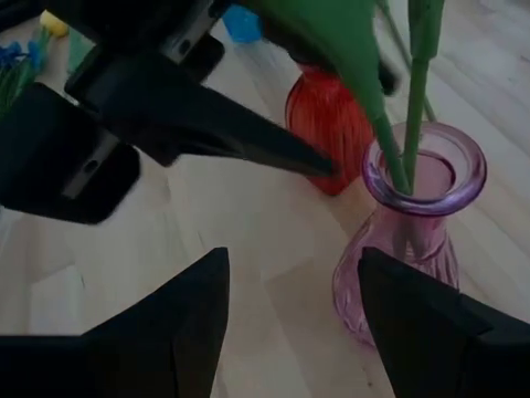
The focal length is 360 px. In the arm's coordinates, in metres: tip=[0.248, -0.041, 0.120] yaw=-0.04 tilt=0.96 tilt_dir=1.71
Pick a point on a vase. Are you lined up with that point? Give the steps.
Vase: at (410, 222)
Going straight down, the gripper lands at: (336, 348)
Error right in the image ≈ 0.039 m
Error up in the image ≈ 0.024 m
Image right, in the arm's axes = (cos(yaw), sin(yaw)) = (cos(-0.04), sin(-0.04)) = (0.999, -0.040)
Image up, in the arm's axes = (-sin(yaw), cos(yaw)) = (0.040, 0.999)
Move = error right × image right + error up × image up = 0.039 × (0.999, -0.040) + 0.024 × (0.040, 0.999) = (0.040, 0.022) m
New position = tip + move = (0.248, -0.041) + (0.040, 0.022) = (0.288, -0.019) m
Length of the move = √(0.040² + 0.022²) = 0.046 m
Lined up (within 0.02 m)? 0.046 ≥ 0.02, so no
